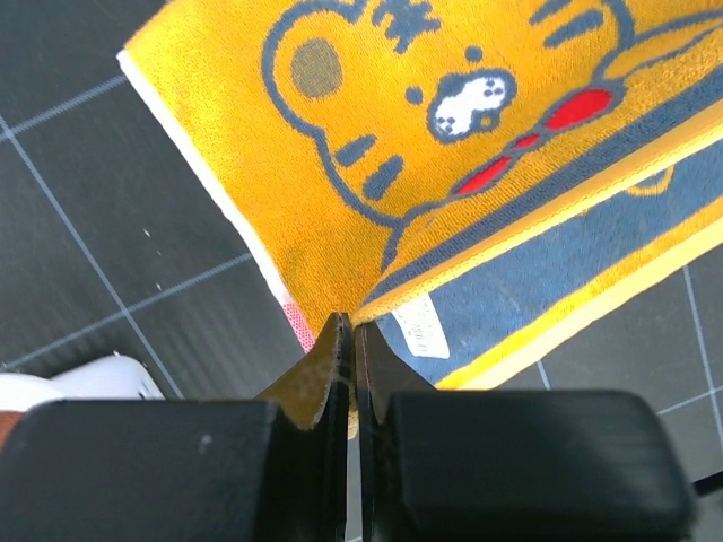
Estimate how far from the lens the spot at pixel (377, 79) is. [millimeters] About 217mm.
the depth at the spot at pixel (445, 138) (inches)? The spot at pixel (445, 138) sits about 8.6in away.
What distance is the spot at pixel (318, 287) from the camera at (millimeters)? I'd estimate 218mm.
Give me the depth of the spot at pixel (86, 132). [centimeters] Estimated at 22.7cm.
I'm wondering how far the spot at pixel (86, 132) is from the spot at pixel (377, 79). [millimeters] It's about 153mm.
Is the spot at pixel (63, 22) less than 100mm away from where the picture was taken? no
